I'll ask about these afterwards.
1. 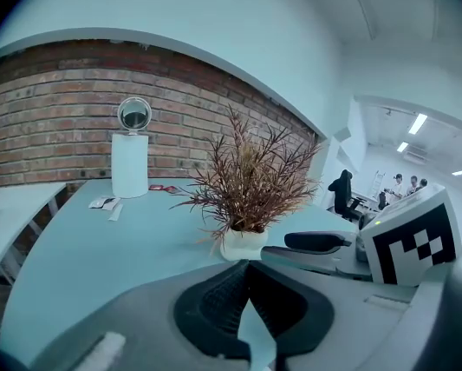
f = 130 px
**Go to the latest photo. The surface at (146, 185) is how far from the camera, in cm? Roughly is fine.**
roughly 46 centimetres

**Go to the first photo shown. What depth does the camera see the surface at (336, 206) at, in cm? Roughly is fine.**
roughly 185 centimetres

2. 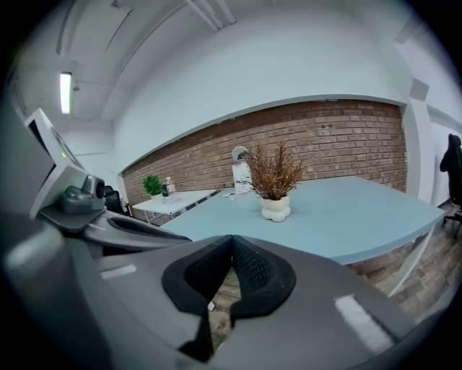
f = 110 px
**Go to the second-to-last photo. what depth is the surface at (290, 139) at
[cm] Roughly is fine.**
roughly 113 centimetres

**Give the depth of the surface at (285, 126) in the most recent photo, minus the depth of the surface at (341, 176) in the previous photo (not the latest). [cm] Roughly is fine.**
-112 centimetres

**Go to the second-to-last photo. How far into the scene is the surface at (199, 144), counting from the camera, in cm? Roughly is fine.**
roughly 74 centimetres

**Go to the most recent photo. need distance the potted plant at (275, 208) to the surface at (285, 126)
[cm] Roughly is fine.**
roughly 78 centimetres

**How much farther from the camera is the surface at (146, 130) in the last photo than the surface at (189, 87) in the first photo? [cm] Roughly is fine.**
67 centimetres

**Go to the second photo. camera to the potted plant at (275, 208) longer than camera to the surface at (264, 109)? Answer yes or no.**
no

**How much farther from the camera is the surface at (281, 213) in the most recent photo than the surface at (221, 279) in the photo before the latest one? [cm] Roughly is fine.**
26 centimetres

